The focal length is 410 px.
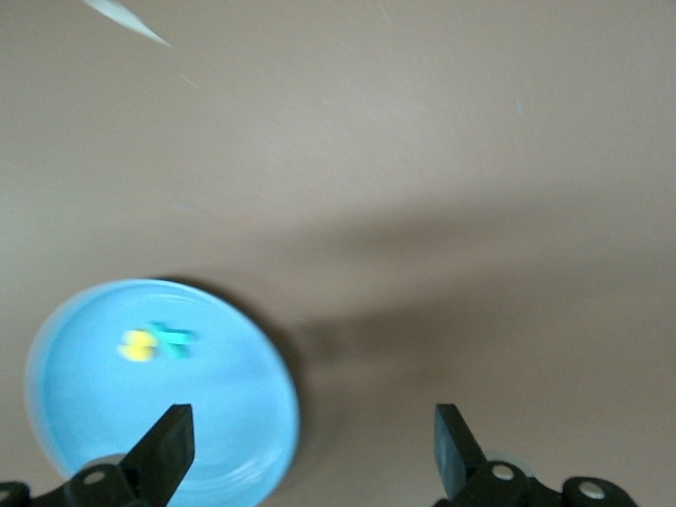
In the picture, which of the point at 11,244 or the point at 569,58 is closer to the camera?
the point at 569,58

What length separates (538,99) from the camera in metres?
0.257

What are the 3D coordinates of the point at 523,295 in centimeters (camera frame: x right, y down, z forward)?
(12.5, 2.5, 28.1)

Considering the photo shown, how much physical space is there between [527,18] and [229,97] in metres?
0.194

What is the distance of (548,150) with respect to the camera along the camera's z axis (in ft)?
0.860

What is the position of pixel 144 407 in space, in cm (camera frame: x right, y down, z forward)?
(-15.2, 11.5, 31.4)

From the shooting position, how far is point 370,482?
0.317m

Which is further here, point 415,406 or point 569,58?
point 415,406

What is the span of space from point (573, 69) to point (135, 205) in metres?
0.304

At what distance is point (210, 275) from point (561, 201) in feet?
0.805

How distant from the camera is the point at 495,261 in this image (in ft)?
0.911

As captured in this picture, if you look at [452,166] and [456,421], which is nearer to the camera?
[456,421]

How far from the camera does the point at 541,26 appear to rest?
249 millimetres

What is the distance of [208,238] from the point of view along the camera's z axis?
0.951 feet

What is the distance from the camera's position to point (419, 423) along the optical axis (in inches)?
11.97

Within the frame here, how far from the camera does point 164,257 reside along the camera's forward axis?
0.295 m

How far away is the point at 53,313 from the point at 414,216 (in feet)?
0.923

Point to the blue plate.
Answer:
(148, 391)
